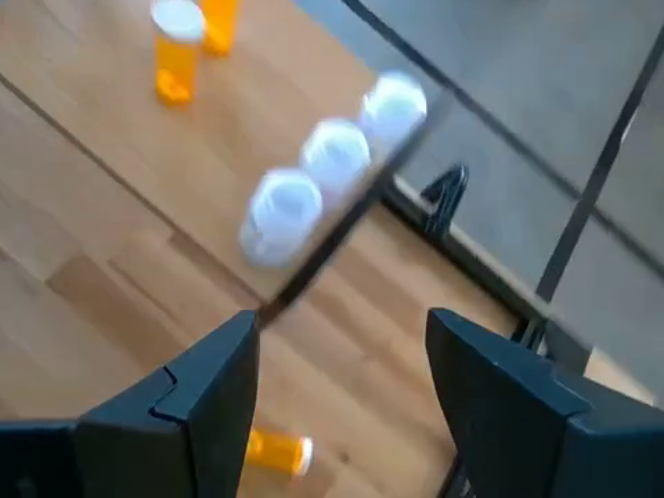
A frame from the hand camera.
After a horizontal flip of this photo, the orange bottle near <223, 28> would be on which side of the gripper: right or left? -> right
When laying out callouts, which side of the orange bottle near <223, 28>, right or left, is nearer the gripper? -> right
